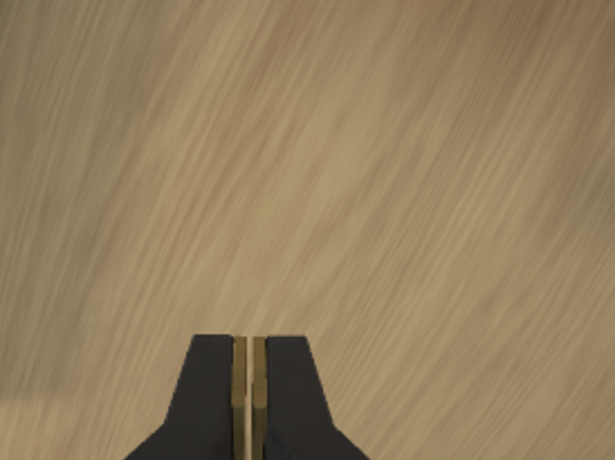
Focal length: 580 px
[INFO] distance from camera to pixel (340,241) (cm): 15.1
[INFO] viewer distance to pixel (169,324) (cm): 15.4
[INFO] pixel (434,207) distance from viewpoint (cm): 15.1
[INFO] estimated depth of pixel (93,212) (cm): 14.1
